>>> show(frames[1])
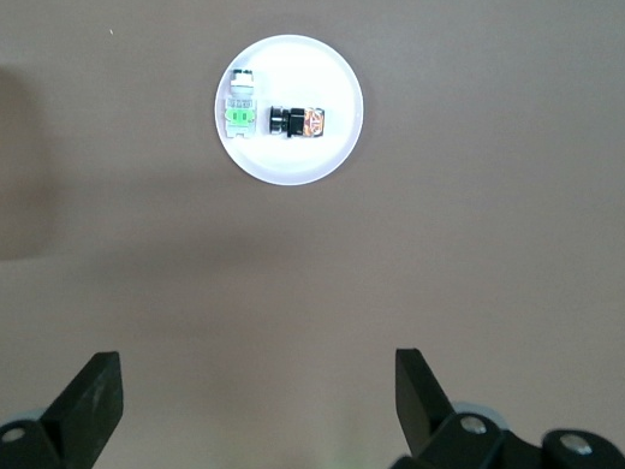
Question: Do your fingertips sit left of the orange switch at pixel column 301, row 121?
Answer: yes

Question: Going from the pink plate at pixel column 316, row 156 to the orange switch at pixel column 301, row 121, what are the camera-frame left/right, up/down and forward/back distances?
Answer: left: 2cm, up: 4cm, back: 2cm

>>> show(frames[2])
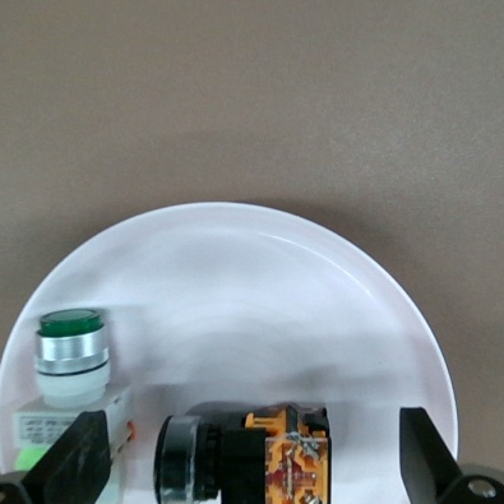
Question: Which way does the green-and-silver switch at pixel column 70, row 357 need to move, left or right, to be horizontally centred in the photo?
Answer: right

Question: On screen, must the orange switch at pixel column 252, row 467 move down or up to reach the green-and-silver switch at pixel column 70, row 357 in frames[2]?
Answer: up

